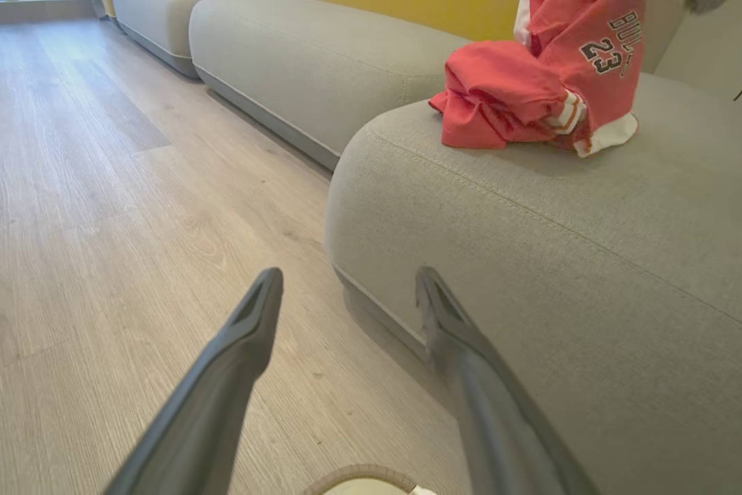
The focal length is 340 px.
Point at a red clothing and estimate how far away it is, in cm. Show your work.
Position in the image: (503, 104)
Endpoints: (445, 72), (638, 79)
Size in the image = sqrt((638 - 445)**2 + (79 - 72)**2) = 193 px
Real size ~ 19.0 cm
Depth = focal length * real size / size in the image = 340 * 19.0 / 193 = 33.5 cm
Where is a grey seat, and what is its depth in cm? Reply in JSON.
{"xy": [573, 227], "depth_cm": 29.4}
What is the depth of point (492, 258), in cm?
33.0
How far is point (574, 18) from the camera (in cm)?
31.0
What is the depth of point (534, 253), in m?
0.304
